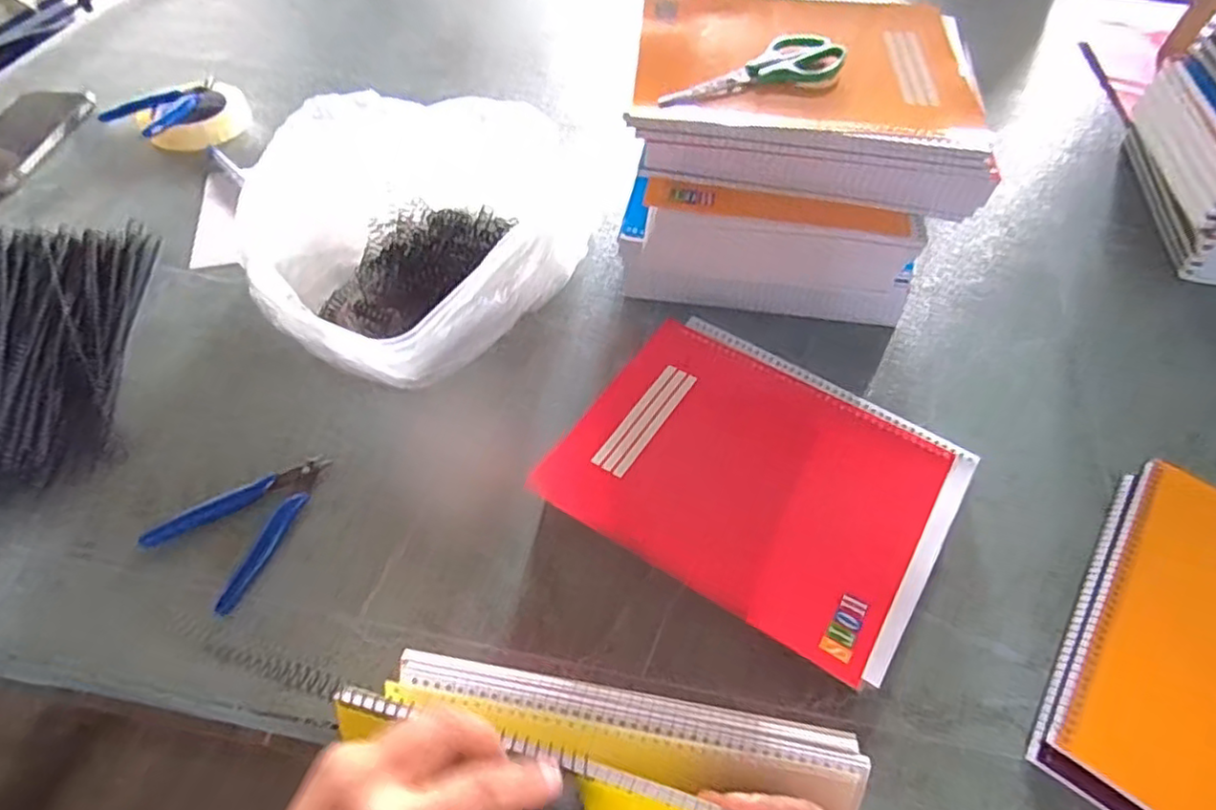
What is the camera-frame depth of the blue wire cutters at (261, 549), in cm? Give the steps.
Edges: (138, 544), (329, 463)
Physical size parallel to the image plane ≈ 14.4 cm
Size in pixels = √((329 - 138)² + (544 - 463)²) = 207 px
Focal length ≈ 640 px
Depth = focal length · physical size / size in pixels = 640 · 14.4 / 207 = 44.5 cm
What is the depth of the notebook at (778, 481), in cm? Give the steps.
Edges: (587, 407), (929, 579)
Physical size parallel to the image plane ≈ 27.1 cm
Size in pixels = √((929 - 587)² + (579 - 407)²) = 383 px
Depth = focal length · physical size / size in pixels = 640 · 27.1 / 383 = 45.3 cm
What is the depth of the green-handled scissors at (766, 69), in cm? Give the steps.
Edges: (658, 98), (837, 78)
Physical size parallel to the image plane ≈ 13.3 cm
Size in pixels = √((837 - 658)² + (98 - 78)²) = 180 px
Depth = focal length · physical size / size in pixels = 640 · 13.3 / 180 = 47.3 cm
